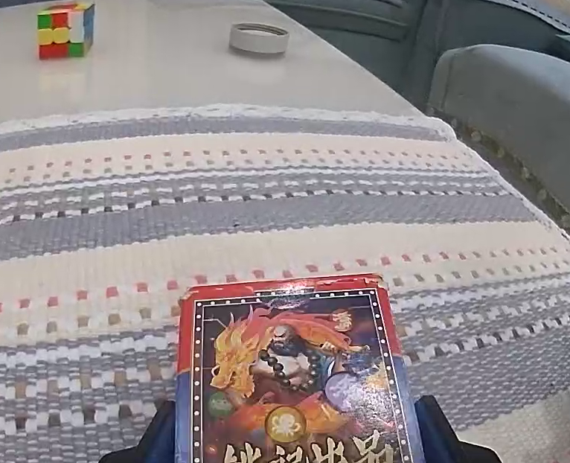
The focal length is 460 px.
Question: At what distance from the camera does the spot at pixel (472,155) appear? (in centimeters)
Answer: 37.7 centimeters

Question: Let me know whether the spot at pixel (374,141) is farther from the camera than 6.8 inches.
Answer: yep

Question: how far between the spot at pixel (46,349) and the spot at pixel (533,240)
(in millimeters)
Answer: 286 millimeters

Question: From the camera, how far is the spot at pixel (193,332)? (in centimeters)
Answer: 11.8 centimeters

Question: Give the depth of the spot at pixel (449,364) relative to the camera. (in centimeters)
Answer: 17.9 centimeters

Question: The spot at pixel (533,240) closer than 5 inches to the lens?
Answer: nope

